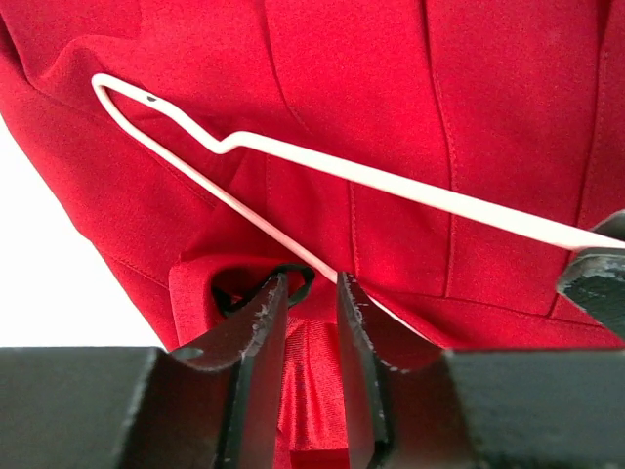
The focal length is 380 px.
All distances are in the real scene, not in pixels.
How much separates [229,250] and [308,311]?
0.044 m

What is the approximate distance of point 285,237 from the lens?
165 millimetres

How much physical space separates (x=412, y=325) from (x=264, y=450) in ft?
0.292

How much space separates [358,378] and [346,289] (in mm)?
43

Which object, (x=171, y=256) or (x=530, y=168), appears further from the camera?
(x=171, y=256)

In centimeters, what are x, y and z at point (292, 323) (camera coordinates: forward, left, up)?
(17.4, 1.1, -3.9)

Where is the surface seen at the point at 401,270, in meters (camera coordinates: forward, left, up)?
(0.160, -0.036, -0.014)

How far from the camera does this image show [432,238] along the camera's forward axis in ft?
0.511

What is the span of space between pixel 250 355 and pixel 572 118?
129 mm

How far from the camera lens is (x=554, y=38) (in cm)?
12.1

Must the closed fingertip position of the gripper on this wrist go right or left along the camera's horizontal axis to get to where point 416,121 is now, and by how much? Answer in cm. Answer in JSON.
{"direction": "right", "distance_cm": 3.8}

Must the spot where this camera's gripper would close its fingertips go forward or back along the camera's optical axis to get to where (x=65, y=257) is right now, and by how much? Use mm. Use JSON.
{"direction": "forward", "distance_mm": 39}

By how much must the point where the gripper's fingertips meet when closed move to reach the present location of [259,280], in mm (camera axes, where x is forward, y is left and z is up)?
(14, 22, -1)

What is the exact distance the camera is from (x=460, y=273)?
156 mm

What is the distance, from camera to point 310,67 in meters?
0.134

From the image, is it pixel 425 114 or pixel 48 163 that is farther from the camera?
pixel 48 163

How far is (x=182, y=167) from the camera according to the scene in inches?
6.71

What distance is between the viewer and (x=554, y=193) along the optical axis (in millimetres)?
136

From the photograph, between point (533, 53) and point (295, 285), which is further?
point (295, 285)

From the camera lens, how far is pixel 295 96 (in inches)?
5.55

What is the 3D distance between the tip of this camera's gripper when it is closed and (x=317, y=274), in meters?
0.017

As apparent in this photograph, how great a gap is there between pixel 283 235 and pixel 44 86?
0.409ft

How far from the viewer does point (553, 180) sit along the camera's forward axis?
135 millimetres

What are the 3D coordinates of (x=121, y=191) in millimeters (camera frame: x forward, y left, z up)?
(177, 91, 21)

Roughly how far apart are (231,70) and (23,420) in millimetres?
136
